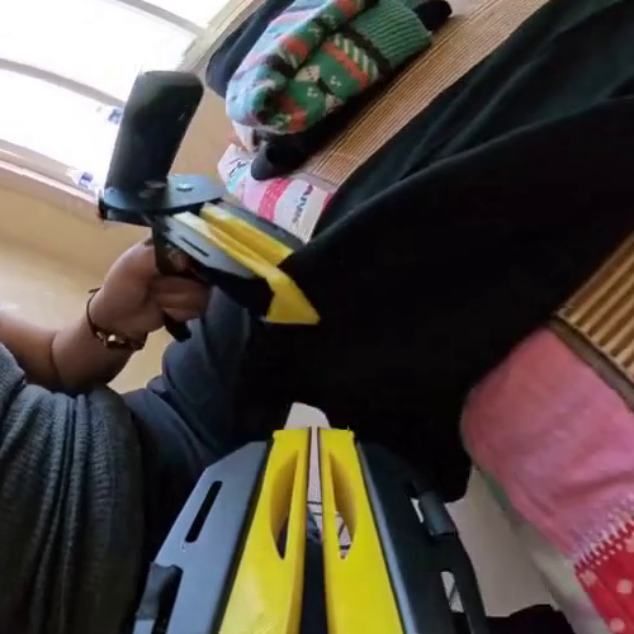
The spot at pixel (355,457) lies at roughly 100 millimeters from the camera.
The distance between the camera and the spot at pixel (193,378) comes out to 479 millimeters.
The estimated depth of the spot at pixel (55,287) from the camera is 1381 millimeters.
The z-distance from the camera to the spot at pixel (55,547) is 204 millimeters.
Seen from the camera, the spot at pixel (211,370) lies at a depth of 478 millimeters.
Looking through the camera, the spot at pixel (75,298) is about 1417 millimeters away.
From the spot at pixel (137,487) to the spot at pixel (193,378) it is 203 millimeters.
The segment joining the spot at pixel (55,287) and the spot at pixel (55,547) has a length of 1549 millimeters.
